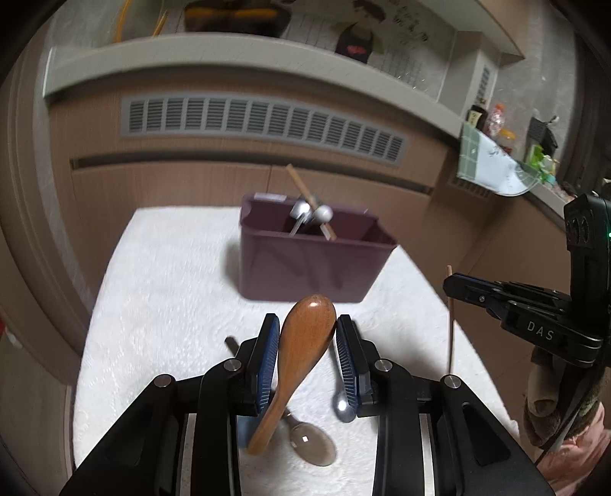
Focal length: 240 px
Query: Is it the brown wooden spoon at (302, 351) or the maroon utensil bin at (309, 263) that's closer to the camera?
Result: brown wooden spoon
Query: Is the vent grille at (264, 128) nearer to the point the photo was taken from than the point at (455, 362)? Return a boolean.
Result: False
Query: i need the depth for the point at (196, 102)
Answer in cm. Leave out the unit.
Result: 29.8
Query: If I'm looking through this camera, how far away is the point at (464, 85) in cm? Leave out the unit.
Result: 70.1
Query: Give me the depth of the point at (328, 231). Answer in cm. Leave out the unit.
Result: 28.8
